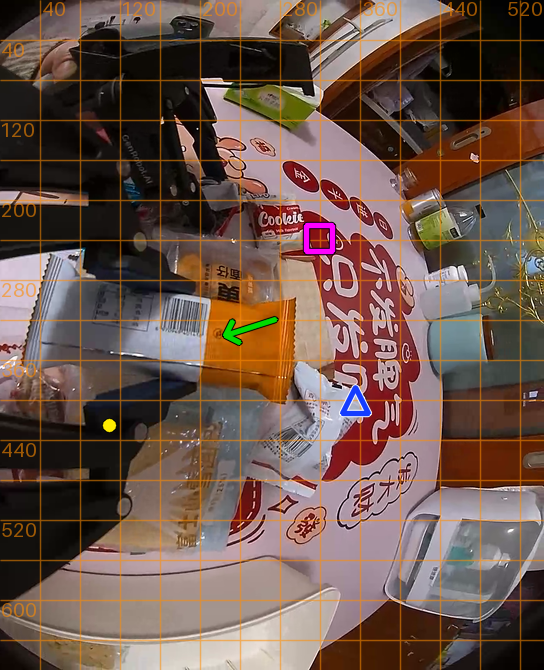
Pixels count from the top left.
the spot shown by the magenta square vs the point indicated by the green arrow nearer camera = the point indicated by the green arrow
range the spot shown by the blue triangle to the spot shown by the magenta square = 19 centimetres
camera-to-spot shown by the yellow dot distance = 7 centimetres
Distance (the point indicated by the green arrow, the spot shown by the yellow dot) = 6 centimetres
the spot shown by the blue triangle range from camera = 23 centimetres
